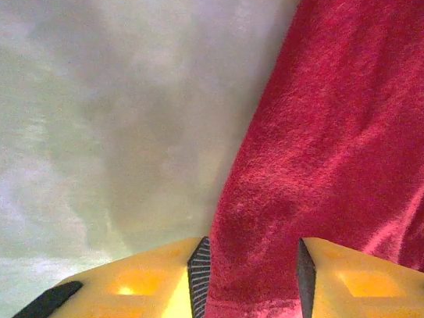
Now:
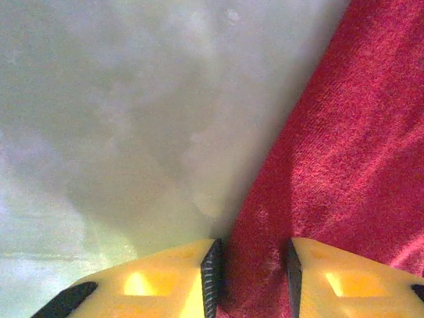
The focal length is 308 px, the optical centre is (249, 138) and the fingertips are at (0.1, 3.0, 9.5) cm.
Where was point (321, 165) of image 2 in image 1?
[282, 166]
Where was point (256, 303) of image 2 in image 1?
[238, 288]
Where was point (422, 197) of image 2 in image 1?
[386, 188]
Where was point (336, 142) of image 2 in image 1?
[292, 146]
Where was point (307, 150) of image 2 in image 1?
[266, 154]
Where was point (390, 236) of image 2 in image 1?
[359, 224]
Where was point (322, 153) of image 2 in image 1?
[280, 156]
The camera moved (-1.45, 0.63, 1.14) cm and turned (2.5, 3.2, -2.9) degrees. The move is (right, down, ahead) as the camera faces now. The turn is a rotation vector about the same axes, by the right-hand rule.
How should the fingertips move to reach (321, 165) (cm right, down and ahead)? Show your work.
In image 1: (282, 166)
Lens distortion: small
Corrected for the turn = (282, 166) rotated by (-2.5, -3.2, 2.9) degrees = (263, 181)
Shift in x = 263 - 321 = -58 px
Pixels from centre = 263 - 249 = 14 px
Depth = (focal length * move right - pixels from centre * move ahead) / shift = (308 * (-1.45) - 14 * 1.14) / (-58) = (-446.6 - 15.96) / (-58) = -462.56 / (-58) = 8.0 cm
Right of the camera = (x - centre x) * depth / focal length = (321 - 249) * 8.0 / 308 = 1.9 cm
Down from the camera = (y - centre y) * depth / focal length = (165 - 138) * 8.0 / 308 = 0.7 cm
From the fingertips = (right, down, depth) - fingertips = (1.9, 0.7, 8.0) - (0.1, 3.0, 9.5) = (1.8, -2.3, -1.5) cm
Between the fingers? no
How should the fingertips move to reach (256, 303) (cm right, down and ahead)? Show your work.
In image 1: (238, 288)
Lens distortion: small
Corrected for the turn = (238, 288) rotated by (-2.5, -3.2, 2.9) degrees = (212, 304)
Shift in x = 212 - 256 = -44 px
Pixels from centre = 212 - 249 = -37 px
Depth = (focal length * move right - pixels from centre * move ahead) / shift = (308 * (-1.45) - (-37) * 1.14) / (-44) = (-446.6 - (-42.18)) / (-44) = -404.42 / (-44) = 9.2 cm
Right of the camera = (x - centre x) * depth / focal length = (256 - 249) * 9.2 / 308 = 0.2 cm
Down from the camera = (y - centre y) * depth / focal length = (303 - 138) * 9.2 / 308 = 4.9 cm
From the fingertips = (right, down, depth) - fingertips = (0.2, 4.9, 9.2) - (0.1, 3.0, 9.5) = (0.1, 1.9, -0.3) cm
Between the fingers? maybe
